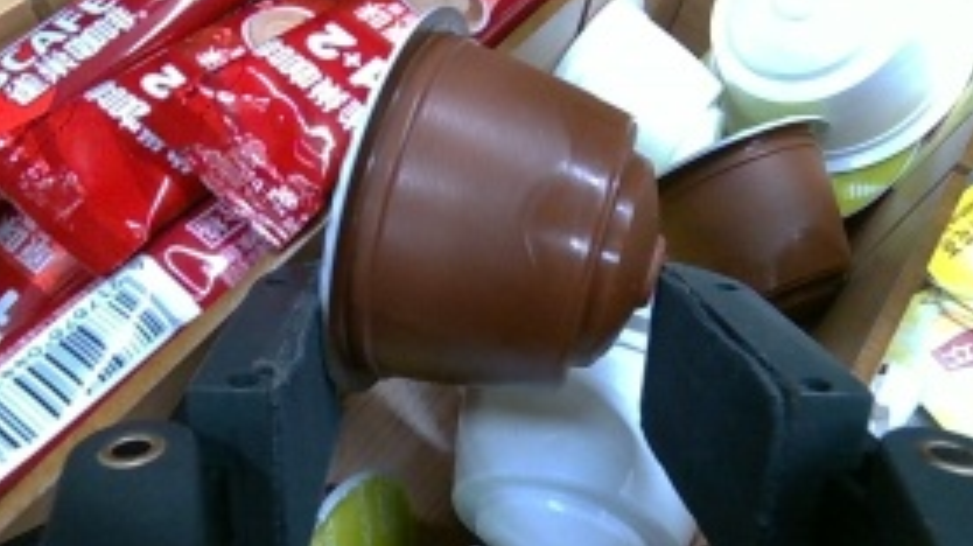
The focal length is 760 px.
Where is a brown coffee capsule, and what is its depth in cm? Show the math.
Pixel: (495, 236)
Endpoints: (493, 54), (493, 379)
Size in the image = 379 − 54 = 325 px
Real size ≈ 3.9 cm
Distance = focal length × real size / size in the image = 760 × 3.9 / 325 = 9.1 cm
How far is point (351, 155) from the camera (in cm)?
8.3
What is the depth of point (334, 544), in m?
0.104
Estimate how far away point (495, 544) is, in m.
0.120
